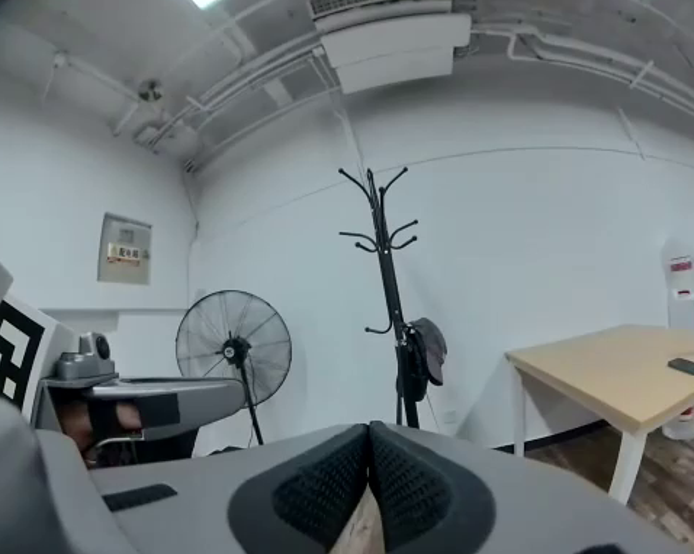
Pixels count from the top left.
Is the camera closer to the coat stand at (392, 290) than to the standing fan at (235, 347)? yes
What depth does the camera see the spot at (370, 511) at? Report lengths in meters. 0.864 meters
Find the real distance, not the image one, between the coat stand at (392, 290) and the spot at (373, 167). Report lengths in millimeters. 1264 millimeters
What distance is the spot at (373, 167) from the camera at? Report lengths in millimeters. 1745 millimeters
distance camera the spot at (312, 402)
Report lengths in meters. 1.576 meters
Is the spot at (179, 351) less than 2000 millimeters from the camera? yes
